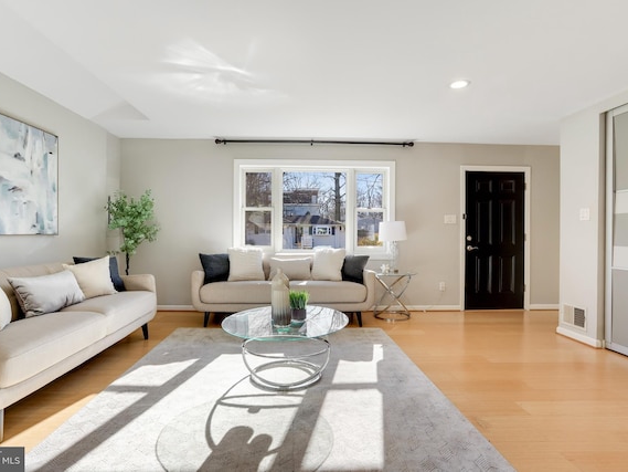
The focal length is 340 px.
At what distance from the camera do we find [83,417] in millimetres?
1997

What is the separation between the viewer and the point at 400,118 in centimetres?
408

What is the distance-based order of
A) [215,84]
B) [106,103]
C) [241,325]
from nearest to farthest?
[241,325]
[215,84]
[106,103]

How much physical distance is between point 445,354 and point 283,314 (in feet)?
5.69

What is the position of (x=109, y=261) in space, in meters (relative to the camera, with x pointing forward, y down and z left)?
(3.54, 0.27, 2.20)

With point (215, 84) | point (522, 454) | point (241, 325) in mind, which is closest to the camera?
point (522, 454)

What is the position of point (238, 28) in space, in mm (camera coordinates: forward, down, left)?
(2257, -1401, 510)

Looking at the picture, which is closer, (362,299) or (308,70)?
(308,70)

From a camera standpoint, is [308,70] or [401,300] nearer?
[308,70]

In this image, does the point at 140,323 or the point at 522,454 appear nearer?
the point at 522,454

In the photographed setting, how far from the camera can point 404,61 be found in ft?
8.98

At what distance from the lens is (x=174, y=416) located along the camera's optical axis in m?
2.04

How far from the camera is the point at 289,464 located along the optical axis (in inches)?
64.0

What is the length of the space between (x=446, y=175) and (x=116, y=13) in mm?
4478

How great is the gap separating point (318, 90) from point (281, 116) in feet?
2.66

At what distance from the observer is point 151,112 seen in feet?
12.4

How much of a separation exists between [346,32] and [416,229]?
3.34m

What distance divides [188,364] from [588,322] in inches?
160

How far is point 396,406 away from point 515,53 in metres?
2.72

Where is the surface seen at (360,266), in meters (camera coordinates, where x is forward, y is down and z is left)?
(4.43, 0.40, -0.60)

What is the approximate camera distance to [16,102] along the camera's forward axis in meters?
2.94

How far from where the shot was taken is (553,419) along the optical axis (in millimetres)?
2146

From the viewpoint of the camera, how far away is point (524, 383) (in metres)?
2.66
